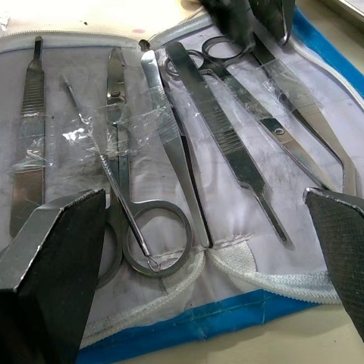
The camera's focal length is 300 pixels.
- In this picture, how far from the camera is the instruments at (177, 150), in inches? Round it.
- 5 inches from the camera.
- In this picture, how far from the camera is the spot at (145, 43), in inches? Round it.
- 6 inches from the camera.
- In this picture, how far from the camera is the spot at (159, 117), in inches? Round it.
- 5 inches from the camera.
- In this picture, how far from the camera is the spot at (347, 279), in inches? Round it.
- 3 inches from the camera.
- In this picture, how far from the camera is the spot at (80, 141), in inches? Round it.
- 5 inches from the camera.
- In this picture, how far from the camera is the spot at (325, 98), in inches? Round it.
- 5 inches from the camera.
